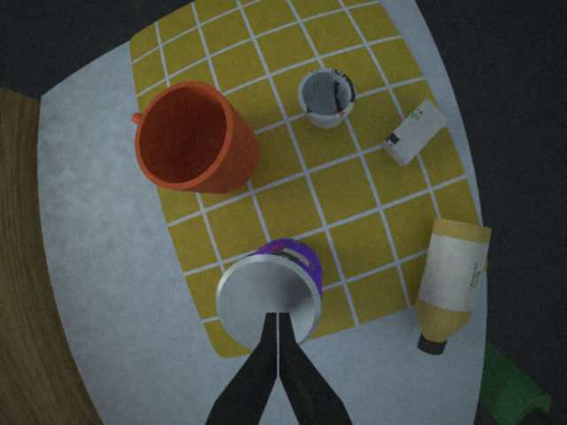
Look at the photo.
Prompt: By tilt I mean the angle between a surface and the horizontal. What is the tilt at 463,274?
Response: 9°

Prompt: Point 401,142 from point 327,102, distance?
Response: 8.8 cm

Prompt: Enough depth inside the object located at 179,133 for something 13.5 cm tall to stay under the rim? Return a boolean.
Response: False

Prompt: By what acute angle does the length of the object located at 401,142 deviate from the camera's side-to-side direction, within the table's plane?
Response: 44°

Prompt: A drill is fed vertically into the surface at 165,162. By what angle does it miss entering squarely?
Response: 89°

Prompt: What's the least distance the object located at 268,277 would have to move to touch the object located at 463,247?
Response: 9.8 cm

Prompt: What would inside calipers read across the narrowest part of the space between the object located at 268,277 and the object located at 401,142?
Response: 12.6 cm

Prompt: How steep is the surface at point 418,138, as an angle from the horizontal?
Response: 0°

